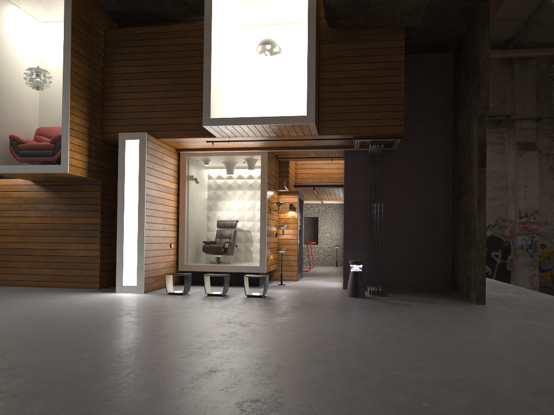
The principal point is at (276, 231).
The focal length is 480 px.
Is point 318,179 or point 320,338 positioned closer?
point 320,338

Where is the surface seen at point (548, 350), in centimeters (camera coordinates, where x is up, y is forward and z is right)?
(-117, 472, 268)

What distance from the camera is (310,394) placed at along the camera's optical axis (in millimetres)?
3291

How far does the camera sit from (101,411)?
2916mm

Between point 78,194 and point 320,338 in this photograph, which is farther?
point 78,194

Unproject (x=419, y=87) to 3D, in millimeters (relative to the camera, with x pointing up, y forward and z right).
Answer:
(3088, 10252, 3050)

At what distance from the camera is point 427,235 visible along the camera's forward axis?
10.2 metres

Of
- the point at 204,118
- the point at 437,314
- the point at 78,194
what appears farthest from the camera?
the point at 78,194

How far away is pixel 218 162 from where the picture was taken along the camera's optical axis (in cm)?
1163

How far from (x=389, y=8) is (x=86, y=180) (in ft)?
21.9

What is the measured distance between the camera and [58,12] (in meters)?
9.69

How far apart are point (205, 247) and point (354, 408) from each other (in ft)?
28.6

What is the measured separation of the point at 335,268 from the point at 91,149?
34.8 ft

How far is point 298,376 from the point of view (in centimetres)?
372

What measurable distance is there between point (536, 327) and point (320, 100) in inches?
215

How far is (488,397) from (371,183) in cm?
681

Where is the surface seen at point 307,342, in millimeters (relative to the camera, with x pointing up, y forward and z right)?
(-1148, 4932, 315)

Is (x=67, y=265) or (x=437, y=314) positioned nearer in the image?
(x=437, y=314)

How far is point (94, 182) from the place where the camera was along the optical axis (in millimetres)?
9828

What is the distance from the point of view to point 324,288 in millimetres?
10547

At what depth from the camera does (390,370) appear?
3.91 meters

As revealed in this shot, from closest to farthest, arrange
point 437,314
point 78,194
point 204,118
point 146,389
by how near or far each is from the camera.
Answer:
point 146,389, point 437,314, point 204,118, point 78,194

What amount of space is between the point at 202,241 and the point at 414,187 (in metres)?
5.31
